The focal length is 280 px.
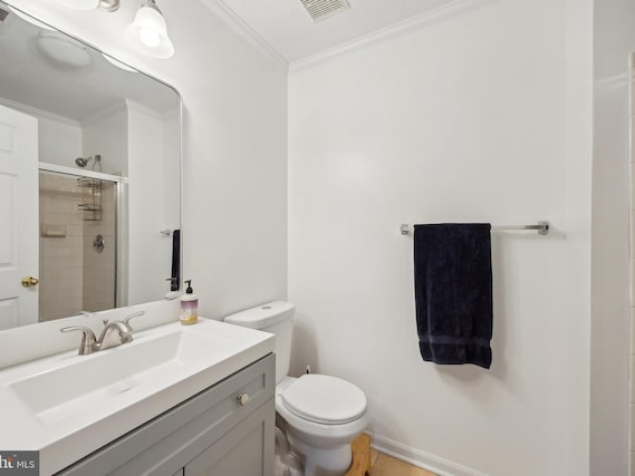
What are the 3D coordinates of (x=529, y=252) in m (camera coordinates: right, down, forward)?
(0.95, 0.06, 1.23)

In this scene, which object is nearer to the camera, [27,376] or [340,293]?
[27,376]

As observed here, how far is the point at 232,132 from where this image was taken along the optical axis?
58.3 inches

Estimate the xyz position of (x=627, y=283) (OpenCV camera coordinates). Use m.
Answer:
(1.09, 0.16, 0.97)

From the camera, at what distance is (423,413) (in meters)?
1.45

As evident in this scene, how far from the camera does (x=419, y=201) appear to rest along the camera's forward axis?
57.5 inches

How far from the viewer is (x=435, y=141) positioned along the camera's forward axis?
142cm

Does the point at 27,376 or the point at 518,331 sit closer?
the point at 27,376

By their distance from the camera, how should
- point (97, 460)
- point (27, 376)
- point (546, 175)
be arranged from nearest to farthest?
point (97, 460) < point (27, 376) < point (546, 175)

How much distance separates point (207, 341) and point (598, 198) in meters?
1.56

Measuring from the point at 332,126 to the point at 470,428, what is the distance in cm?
177

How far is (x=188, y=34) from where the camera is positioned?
4.16ft

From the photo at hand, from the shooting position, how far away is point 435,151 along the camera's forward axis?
1417 millimetres

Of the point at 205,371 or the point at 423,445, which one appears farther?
the point at 423,445

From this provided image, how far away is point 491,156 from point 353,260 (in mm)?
867

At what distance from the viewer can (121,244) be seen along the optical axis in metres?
1.07

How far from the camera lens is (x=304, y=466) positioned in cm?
133

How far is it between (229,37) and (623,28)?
165cm

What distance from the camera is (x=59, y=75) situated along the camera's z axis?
935 millimetres

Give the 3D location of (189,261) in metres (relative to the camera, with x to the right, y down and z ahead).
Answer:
(-0.58, 0.11, 1.27)

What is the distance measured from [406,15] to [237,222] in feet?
4.59

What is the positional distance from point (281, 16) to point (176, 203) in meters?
1.12

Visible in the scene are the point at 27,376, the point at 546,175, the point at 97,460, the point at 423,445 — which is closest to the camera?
the point at 97,460
